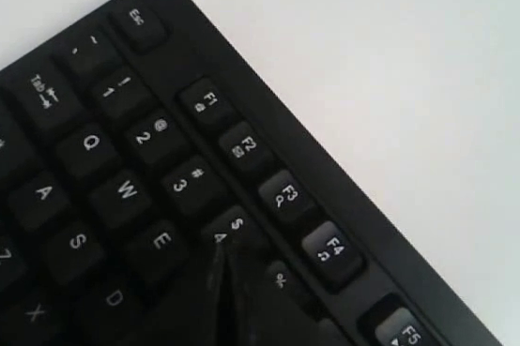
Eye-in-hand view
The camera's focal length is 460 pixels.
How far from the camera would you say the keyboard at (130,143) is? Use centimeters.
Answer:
14.0 cm
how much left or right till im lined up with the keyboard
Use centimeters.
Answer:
2.8 cm to the left
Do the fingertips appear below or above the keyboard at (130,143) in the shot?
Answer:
below
